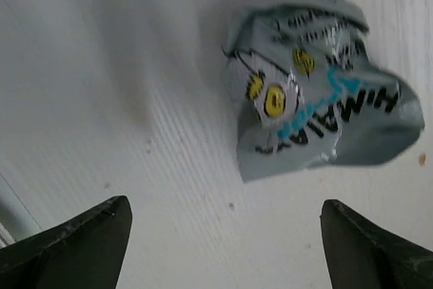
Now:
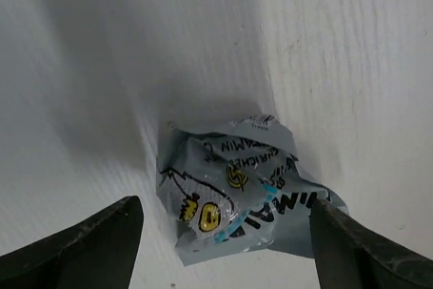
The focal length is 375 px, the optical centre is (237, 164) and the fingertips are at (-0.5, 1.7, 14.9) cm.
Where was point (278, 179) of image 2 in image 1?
[347, 61]
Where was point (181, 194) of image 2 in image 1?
[247, 71]
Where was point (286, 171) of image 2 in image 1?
[355, 56]
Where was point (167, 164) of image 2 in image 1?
[233, 45]
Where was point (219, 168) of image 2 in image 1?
[285, 48]
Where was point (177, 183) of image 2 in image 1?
[243, 61]
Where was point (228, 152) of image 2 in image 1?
[295, 27]
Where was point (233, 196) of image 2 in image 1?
[299, 82]
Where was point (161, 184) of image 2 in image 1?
[226, 67]
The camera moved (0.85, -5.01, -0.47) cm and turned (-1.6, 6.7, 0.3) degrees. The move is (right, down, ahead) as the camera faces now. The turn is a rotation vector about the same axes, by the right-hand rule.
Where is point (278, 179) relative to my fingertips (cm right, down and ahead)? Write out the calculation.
Same point in image 1: (347, 61)
Lens distortion: small
With the camera's turn undone = (347, 61) rotated by (1.6, -6.7, -0.3) degrees = (301, 52)
Shift in y = 52 − 179 = -127 px
Pixels from centre = 52 − 164 = -112 px
Depth = (focal length × move down − pixels from centre × move ahead) ÷ shift = (375 × (-5.01) − (-112) × (-0.47)) ÷ (-127) = (-1878.75 − 52.64) ÷ (-127) = -1931.39 ÷ (-127) = 15.2 cm
Right of the camera = (x − centre x) × depth ÷ focal length = (278 − 237) × 15.2 ÷ 375 = 1.7 cm
Down from the camera = (y − centre y) × depth ÷ focal length = (179 − 164) × 15.2 ÷ 375 = 0.6 cm
Offset = (right, down, depth) − fingertips = (1.7, 0.6, 15.2) − (-0.5, 1.7, 14.9) = (2.2, -1.1, 0.3) cm
Between the fingers? maybe
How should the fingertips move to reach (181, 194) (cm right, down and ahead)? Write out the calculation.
Same point in image 1: (247, 71)
Lens distortion: small
With the camera's turn undone = (247, 71) rotated by (1.6, -6.7, -0.3) degrees = (202, 59)
Shift in y = 59 − 194 = -135 px
Pixels from centre = 59 − 164 = -105 px
Depth = (focal length × move down − pixels from centre × move ahead) ÷ shift = (375 × (-5.01) − (-105) × (-0.47)) ÷ (-135) = (-1878.75 − 49.35) ÷ (-135) = -1928.1 ÷ (-135) = 14.3 cm
Right of the camera = (x − centre x) × depth ÷ focal length = (181 − 237) × 14.3 ÷ 375 = -2.1 cm
Down from the camera = (y − centre y) × depth ÷ focal length = (194 − 164) × 14.3 ÷ 375 = 1.1 cm
Offset = (right, down, depth) − fingertips = (-2.1, 1.1, 14.3) − (-0.5, 1.7, 14.9) = (-1.6, -0.6, -0.6) cm
Between the fingers? yes
